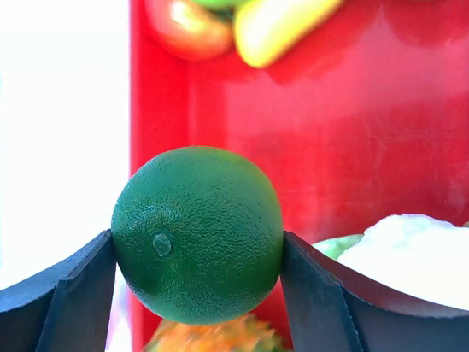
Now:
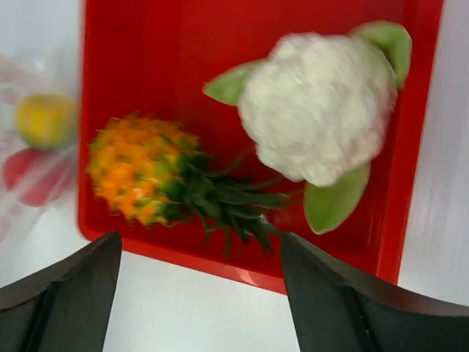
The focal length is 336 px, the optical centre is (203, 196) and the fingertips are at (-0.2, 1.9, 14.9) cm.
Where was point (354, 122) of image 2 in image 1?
out of view
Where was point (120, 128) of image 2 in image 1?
[182, 335]
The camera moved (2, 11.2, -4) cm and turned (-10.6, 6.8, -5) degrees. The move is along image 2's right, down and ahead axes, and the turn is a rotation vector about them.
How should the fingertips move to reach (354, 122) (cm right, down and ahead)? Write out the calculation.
In image 1: out of view, so can't triangulate
Estimated depth ≈ 21.0 cm
Right of the camera ≈ 9.6 cm
Down from the camera ≈ -4.7 cm
Offset = (right, down, depth) - fingertips = (9.6, -4.7, 21.0) - (-0.2, 1.9, 14.9) = (9.8, -6.6, 6.1) cm
Between the fingers? no
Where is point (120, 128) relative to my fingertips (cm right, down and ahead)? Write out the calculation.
In image 1: (182, 335)
Lens distortion: small
Corrected for the turn = (182, 335) rotated by (10.6, -6.8, 5) degrees = (135, 264)
Disparity in y = 264 - 128 = 136 px
Pixels from centre = 264 - 196 = 68 px
Depth = (focal length * move down - pixels from centre * move ahead) / disparity = (336 * 11.2 - 68 * (-4)) / 136 = (3763.2 - (-272)) / 136 = 4035.2 / 136 = 29.7 cm
Right of the camera = (x - centre x) * depth / focal length = (120 - 203) * 29.7 / 336 = -7.3 cm
Down from the camera = (y - centre y) * depth / focal length = (128 - 196) * 29.7 / 336 = -6.0 cm
Offset = (right, down, depth) - fingertips = (-7.3, -6.0, 29.7) - (-0.2, 1.9, 14.9) = (-7.1, -7.9, 14.8) cm
Between the fingers? no
